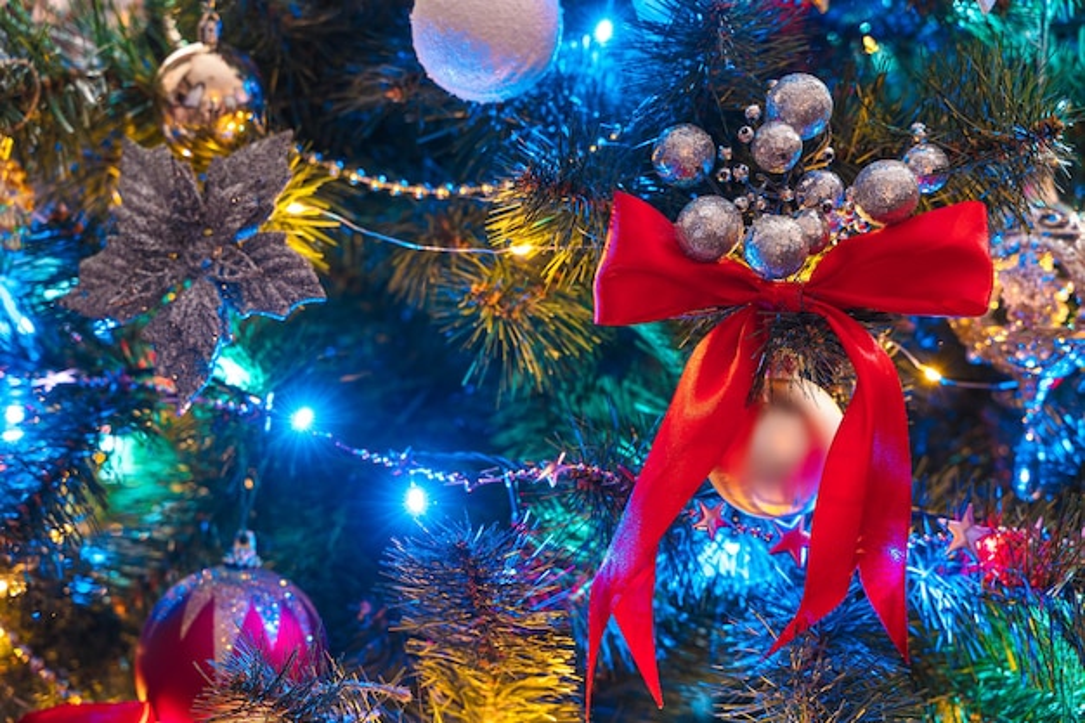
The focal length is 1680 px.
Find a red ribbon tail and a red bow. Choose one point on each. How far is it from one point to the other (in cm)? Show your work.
Red ribbon tail: at (673, 486), depth ≈ 75.0 cm
Red bow: at (723, 411), depth ≈ 75.5 cm
Difference in the image plane ≈ 4.0 cm
Depth difference = 75.5 - 75.0 = 0.5 cm
Total distance = √(difference in the image plane² + depth difference²) = √(4.0² + 0.5²) = 4.0 cm
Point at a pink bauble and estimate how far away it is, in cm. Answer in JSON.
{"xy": [780, 451], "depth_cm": 76.4}
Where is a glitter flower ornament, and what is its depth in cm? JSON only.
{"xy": [196, 255], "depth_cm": 88.7}
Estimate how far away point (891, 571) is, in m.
0.741
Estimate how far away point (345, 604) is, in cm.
100.6
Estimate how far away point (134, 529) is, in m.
1.068
